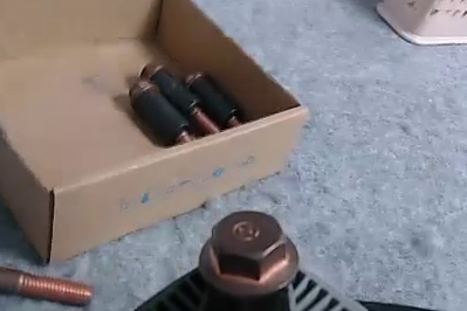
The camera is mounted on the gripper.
(1) Which object, the copper hex-head bolt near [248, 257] or the box near [32, 61], has the smaller real-world dimensions?
Solution: The copper hex-head bolt
(2) Which direction in the image, down or up, should the box near [32, 61] be moved toward the copper hex-head bolt?
Solution: Down
(3) left or right: which way does the box near [32, 61] go to reach the copper hex-head bolt?
Solution: Right
(4) Using the box near [32, 61] as the baseline, is the copper hex-head bolt closer to the camera or farther from it?
Solution: Closer
